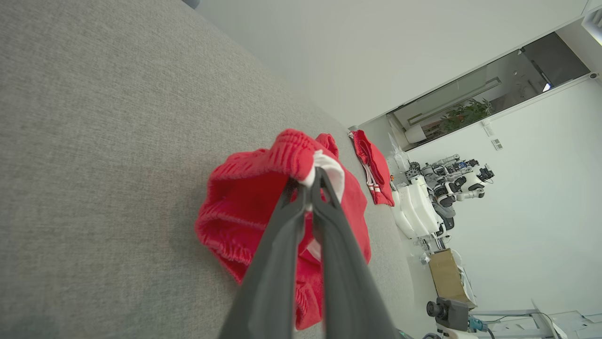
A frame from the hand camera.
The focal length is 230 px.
**Question:** What distance is the spot at column 69, row 189 from the camera at? A rough figure will do.
**Answer:** 115 mm, roughly.

**Question:** Please compare the spot at column 542, row 221 and the spot at column 128, row 256 and say which is nearer to the camera.
**Answer:** the spot at column 128, row 256

**Question:** Tell me by how much the spot at column 429, row 213 is farther from the camera than the spot at column 95, row 159. A rough figure will do.
**Answer:** I'd say 1861 mm.

**Question:** Depth order question: does the spot at column 337, row 84 come after the spot at column 235, row 83 going away from the camera? Answer yes or no.
**Answer:** Yes

**Question:** Estimate how far the spot at column 429, row 213 lies from the spot at column 69, row 189 in the physical scene. A rough figure will do.
**Answer:** 2300 mm or so.

